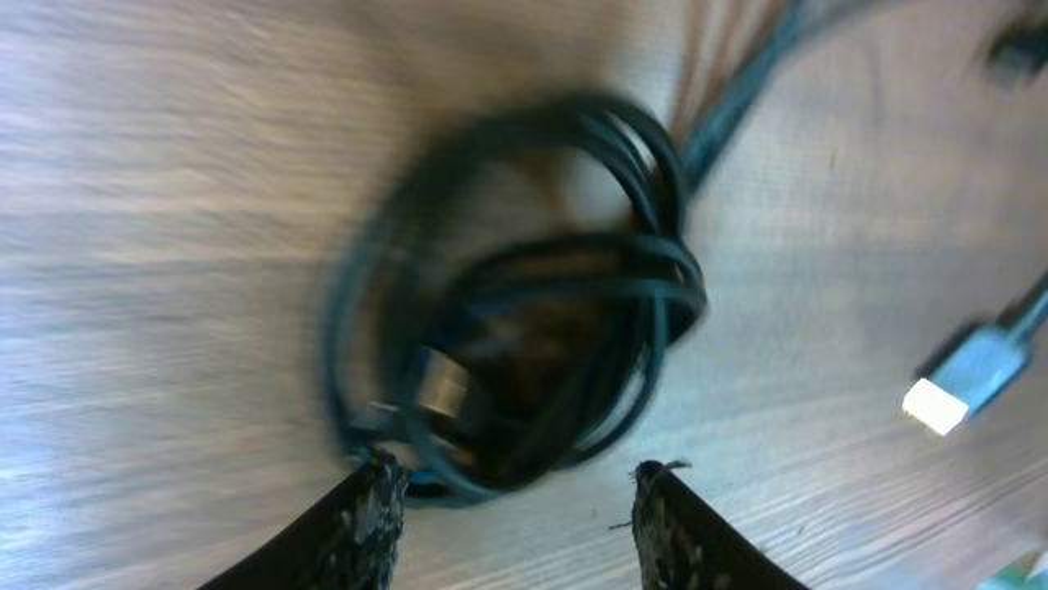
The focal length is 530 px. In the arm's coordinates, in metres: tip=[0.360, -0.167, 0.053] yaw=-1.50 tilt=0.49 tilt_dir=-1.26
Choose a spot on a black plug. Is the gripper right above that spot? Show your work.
Black plug: pixel (980, 361)
Going straight down, the gripper lands at: (423, 358)
Gap right in the image ≈ 0.116 m
Gap up in the image ≈ 0.007 m
Image right, in the arm's axes = (cos(yaw), sin(yaw)) = (cos(-1.50), sin(-1.50)) = (0.071, -0.997)
Image up, in the arm's axes = (-sin(yaw), cos(yaw)) = (0.997, 0.071)
Move = gap right × image right + gap up × image up = 0.116 × (0.071, -0.997) + 0.007 × (0.997, 0.071) = (0.015, -0.115) m
Target = tip + move = (0.360, -0.167) + (0.015, -0.115) = (0.375, -0.282) m
Distance to move = √(0.015² + (-0.115)²) = 0.116 m
Lined up (within 0.02 m)? 0.116 ≥ 0.02, so no
